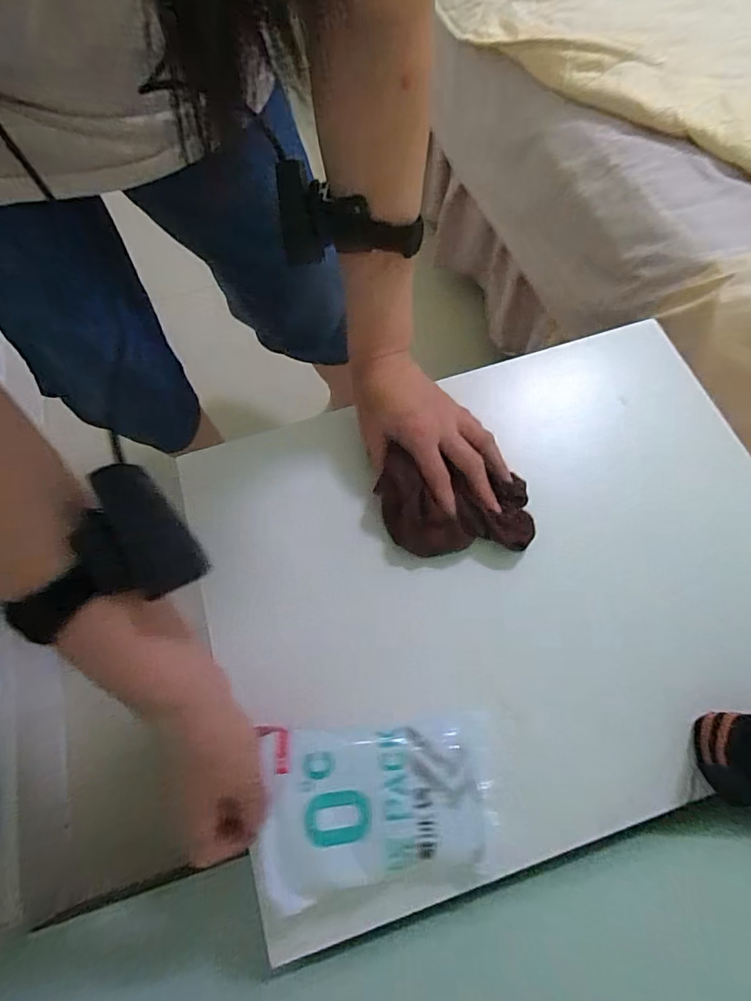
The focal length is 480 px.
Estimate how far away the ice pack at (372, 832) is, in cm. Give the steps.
Endpoints: (264, 821), (490, 820)
Real span ~ 15.3 cm
Span in the image = sqrt((490 - 264)**2 + (821 - 820)**2) = 226 px
Distance = focal length * real span / span in the image = 480 * 15.3 / 226 = 32.5 cm
